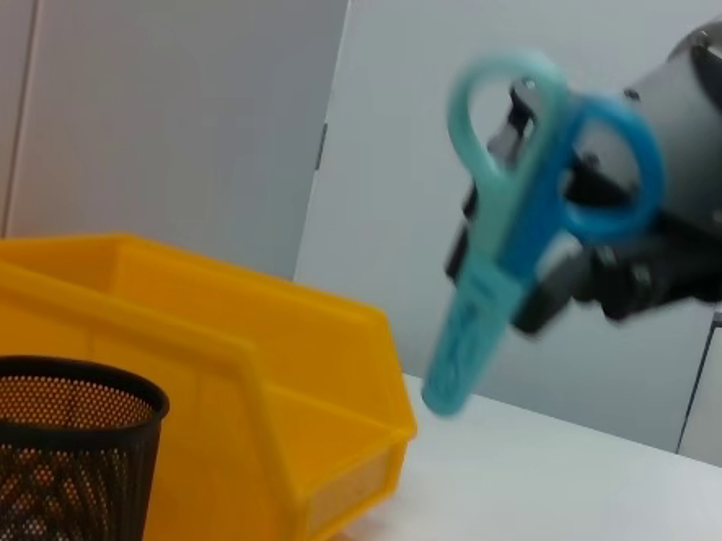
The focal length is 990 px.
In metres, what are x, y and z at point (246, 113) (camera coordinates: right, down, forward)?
(-0.089, -0.123, 0.788)

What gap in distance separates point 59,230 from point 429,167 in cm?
39.2

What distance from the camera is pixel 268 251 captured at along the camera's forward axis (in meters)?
0.888

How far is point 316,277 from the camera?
3.108 ft

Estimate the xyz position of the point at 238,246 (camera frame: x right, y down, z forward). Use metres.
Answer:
(-0.102, -0.020, 0.833)

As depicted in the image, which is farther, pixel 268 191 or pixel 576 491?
pixel 268 191

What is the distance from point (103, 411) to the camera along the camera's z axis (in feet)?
1.370

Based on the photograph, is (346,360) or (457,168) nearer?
(346,360)

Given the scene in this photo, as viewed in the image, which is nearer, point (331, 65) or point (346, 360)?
point (346, 360)

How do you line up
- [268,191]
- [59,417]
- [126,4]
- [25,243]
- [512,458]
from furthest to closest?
[268,191] → [512,458] → [126,4] → [25,243] → [59,417]

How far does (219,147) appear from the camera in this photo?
2.502ft

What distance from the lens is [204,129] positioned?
2.418 feet

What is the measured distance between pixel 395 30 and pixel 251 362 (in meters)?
0.541

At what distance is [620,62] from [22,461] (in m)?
0.681

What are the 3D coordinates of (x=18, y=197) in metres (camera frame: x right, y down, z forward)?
(-0.194, -0.041, 0.579)

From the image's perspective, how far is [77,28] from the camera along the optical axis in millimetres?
587

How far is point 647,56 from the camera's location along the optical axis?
2.860 ft

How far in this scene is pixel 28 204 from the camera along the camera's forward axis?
0.587m

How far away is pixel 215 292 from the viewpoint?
0.589 metres

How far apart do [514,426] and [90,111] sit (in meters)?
0.410

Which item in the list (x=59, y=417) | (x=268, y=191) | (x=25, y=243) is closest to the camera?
(x=59, y=417)

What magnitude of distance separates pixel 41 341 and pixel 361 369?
169 millimetres

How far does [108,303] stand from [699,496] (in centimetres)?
47.2
